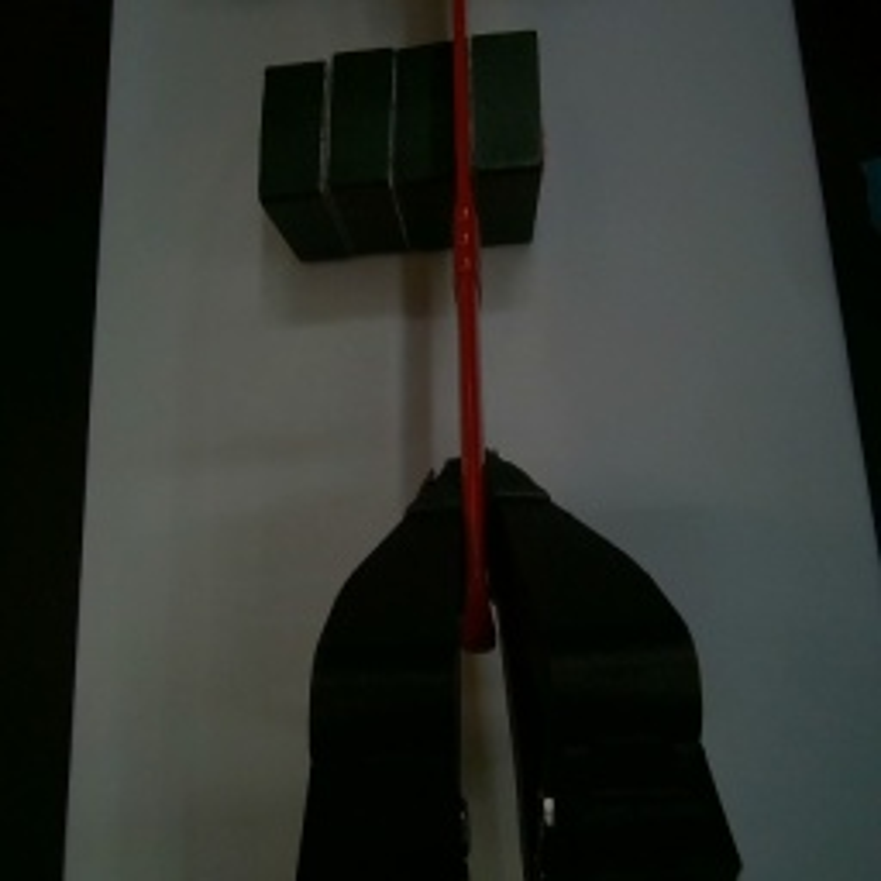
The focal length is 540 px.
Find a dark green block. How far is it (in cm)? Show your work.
Location: (363, 94)
Edges: (333, 153), (392, 150)
Size in the image = sqrt((392 - 333)^2 + (153 - 150)^2) = 59 px
Physical size ≈ 1.7 cm
Distance = focal length * physical size / size in the image = 540 * 1.7 / 59 = 15.6 cm
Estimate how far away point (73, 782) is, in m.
0.17
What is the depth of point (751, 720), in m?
0.15
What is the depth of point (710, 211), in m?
0.18
